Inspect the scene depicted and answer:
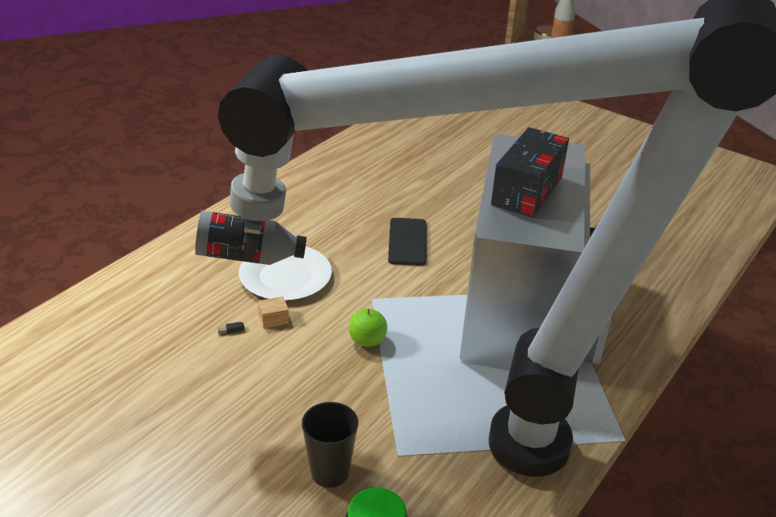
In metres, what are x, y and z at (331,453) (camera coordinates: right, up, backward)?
(-0.073, -0.252, -1.118)

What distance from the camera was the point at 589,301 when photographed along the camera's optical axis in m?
1.031

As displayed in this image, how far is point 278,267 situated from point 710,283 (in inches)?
30.85

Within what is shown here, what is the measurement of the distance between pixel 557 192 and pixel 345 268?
42.4cm

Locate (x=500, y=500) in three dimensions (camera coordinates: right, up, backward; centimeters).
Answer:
(15.2, -32.6, -116.7)

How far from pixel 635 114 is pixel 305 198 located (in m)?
2.436

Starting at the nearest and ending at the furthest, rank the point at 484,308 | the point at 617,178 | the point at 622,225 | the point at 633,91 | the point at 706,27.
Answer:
the point at 706,27
the point at 633,91
the point at 622,225
the point at 484,308
the point at 617,178

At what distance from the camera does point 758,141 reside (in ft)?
11.878

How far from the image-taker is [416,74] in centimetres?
93.7

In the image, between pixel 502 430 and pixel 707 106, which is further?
pixel 502 430

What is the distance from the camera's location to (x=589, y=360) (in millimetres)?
1364

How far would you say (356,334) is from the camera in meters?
1.370

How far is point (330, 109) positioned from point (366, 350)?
1.717 ft

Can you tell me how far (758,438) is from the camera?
2281mm

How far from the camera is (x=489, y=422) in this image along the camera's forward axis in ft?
4.196

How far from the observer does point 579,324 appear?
3.456ft
